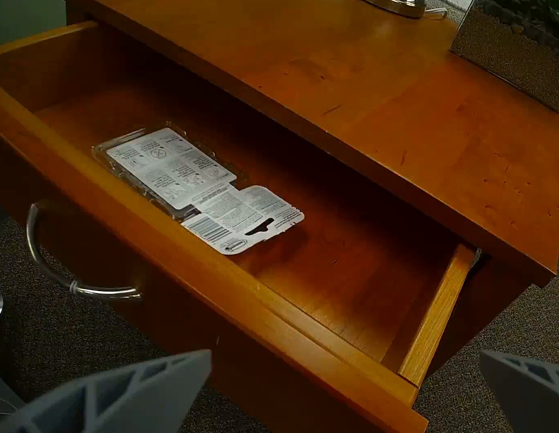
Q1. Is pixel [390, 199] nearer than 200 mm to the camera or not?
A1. no

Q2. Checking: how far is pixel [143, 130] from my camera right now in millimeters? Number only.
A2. 394

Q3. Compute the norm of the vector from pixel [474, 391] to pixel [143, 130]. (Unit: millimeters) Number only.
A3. 881

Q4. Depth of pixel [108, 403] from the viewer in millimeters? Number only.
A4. 79

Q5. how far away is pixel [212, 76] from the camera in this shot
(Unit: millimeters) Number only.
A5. 356

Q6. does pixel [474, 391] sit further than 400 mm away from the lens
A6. yes

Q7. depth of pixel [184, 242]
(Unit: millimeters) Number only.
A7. 236

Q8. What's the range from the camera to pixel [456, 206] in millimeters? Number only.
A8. 283

